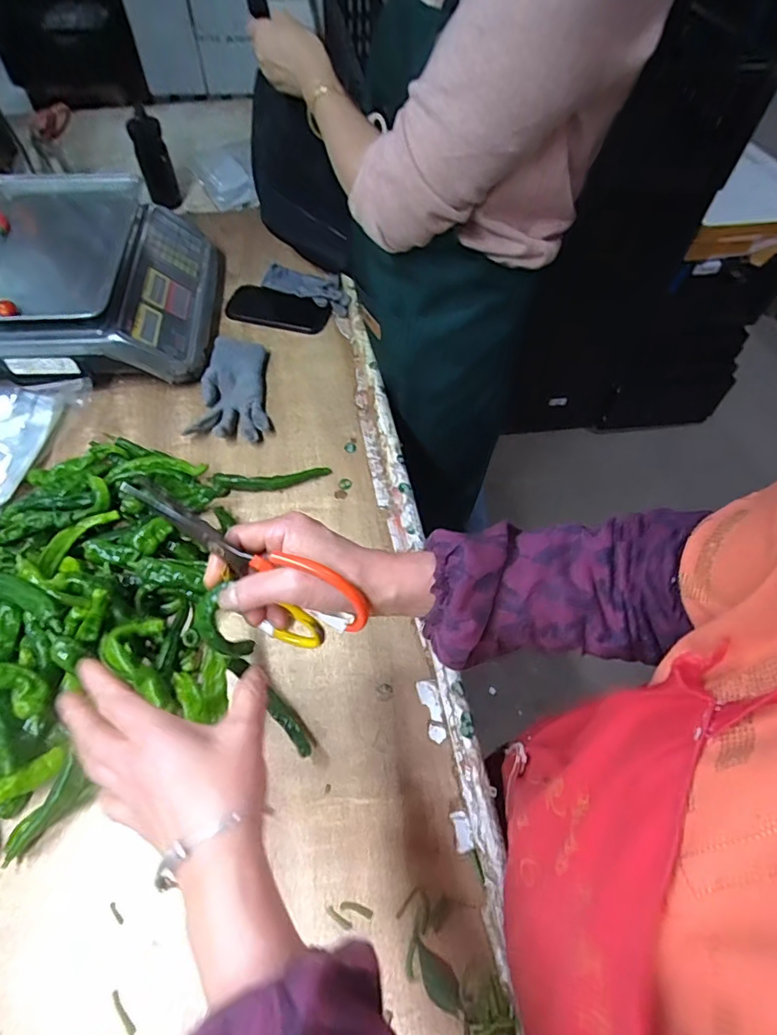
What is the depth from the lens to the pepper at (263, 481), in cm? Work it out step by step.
Opposite edges: (209, 480), (331, 472)
True size across the line of sight ≈ 15.5 cm
Apparent size = √((331 − 209)² + (480 − 472)²) = 122 px
Focal length ≈ 530 px
Distance from the camera = focal length × true size / apparent size = 530 × 15.5 / 122 = 67.3 cm
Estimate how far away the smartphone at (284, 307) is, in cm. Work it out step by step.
Opposite edges: (229, 300), (328, 320)
True size across the line of sight ≈ 16.5 cm
Apparent size = √((328 − 229)² + (320 − 300)²) = 101 px
Distance from the camera = focal length × true size / apparent size = 530 × 16.5 / 101 = 86.6 cm
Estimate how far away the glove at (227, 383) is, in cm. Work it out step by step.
Opposite edges: (227, 337), (227, 438)
True size across the line of sight ≈ 14.3 cm
Apparent size = 438 − 337 = 101 px
Distance from the camera = focal length × true size / apparent size = 530 × 14.3 / 101 = 75.0 cm
